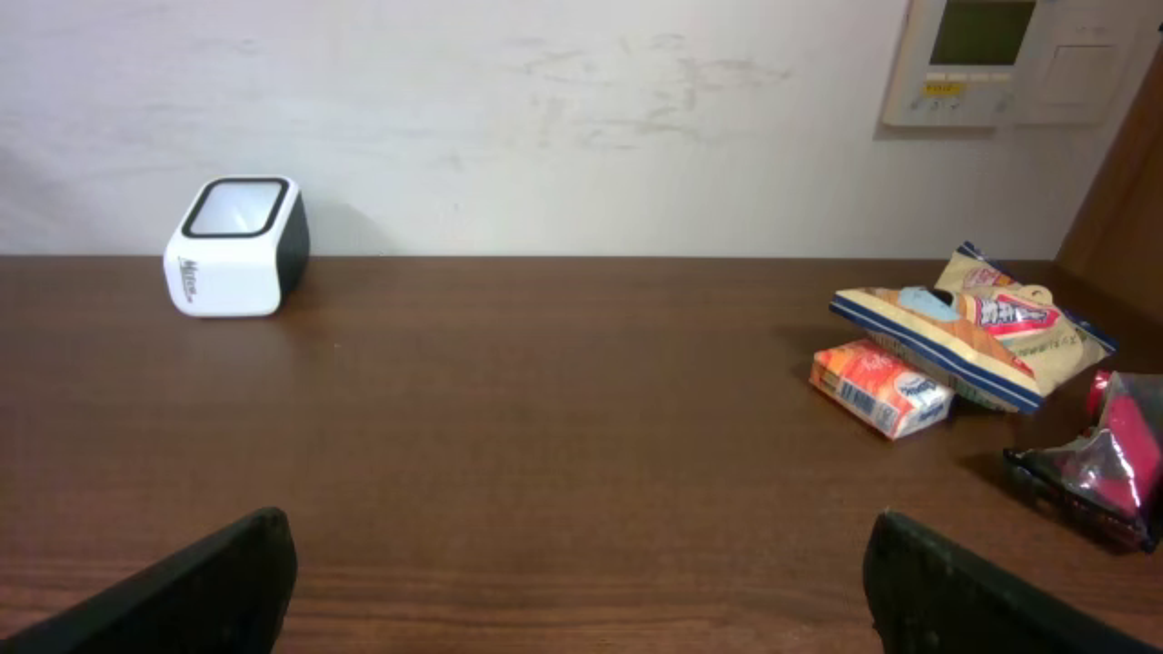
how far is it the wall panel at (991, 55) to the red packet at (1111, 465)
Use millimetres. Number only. 411
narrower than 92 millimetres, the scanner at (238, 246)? no
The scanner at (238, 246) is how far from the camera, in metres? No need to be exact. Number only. 0.48
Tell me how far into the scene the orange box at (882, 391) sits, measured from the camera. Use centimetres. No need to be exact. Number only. 38
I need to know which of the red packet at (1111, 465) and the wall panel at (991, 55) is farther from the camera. wall panel
